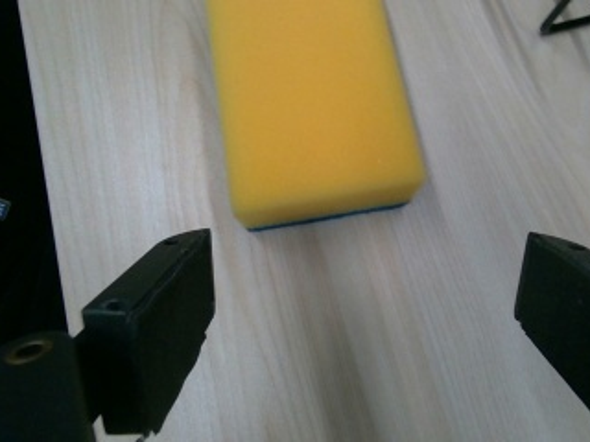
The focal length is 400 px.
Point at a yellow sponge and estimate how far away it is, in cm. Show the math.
Location: (321, 142)
Endpoints: (222, 116), (405, 92)
Apparent size = sqrt((405 - 222)^2 + (116 - 92)^2) = 185 px
Physical size ≈ 6.9 cm
Depth = focal length * physical size / apparent size = 400 * 6.9 / 185 = 14.9 cm
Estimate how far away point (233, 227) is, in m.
0.171
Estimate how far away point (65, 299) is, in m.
0.163
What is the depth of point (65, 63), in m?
0.186
